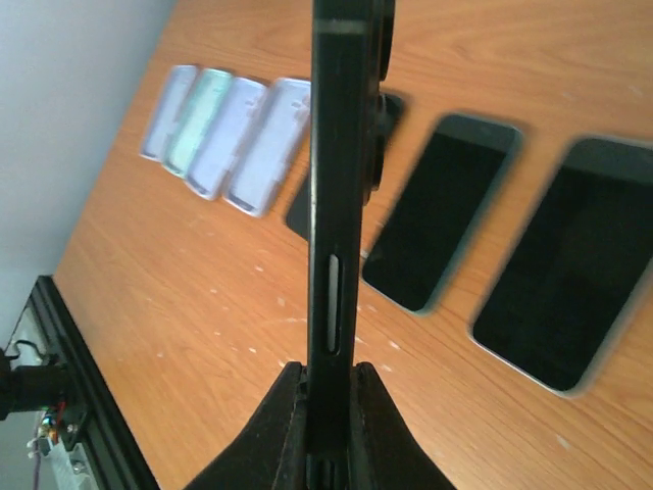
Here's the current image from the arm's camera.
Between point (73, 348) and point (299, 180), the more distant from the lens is point (73, 348).
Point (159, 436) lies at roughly 43.7 cm from the camera.
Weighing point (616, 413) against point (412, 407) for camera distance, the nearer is point (616, 413).
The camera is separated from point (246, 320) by 39.8 cm.
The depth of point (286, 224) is 38.8 cm.
